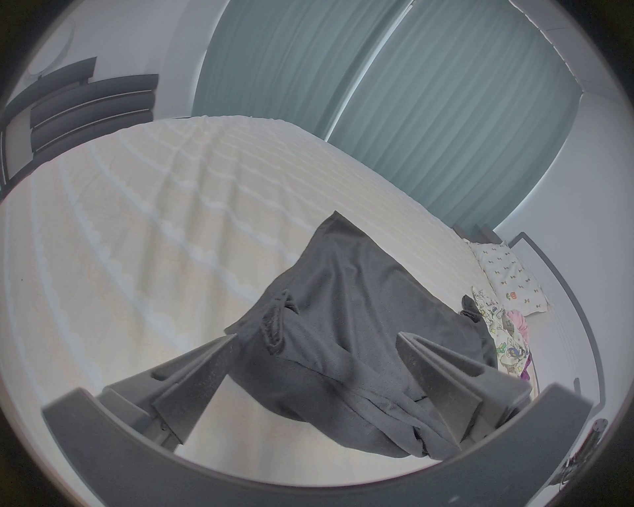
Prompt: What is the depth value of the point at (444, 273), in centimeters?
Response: Maybe 45.1 centimeters.

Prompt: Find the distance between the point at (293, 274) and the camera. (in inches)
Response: Its depth is about 7.8 inches.

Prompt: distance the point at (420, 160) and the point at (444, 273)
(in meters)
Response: About 1.159 meters, straight-line.

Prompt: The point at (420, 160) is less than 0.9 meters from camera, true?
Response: No.

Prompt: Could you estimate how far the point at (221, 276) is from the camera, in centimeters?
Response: I'd estimate 15.9 centimeters.

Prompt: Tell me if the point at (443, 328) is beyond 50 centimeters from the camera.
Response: No.

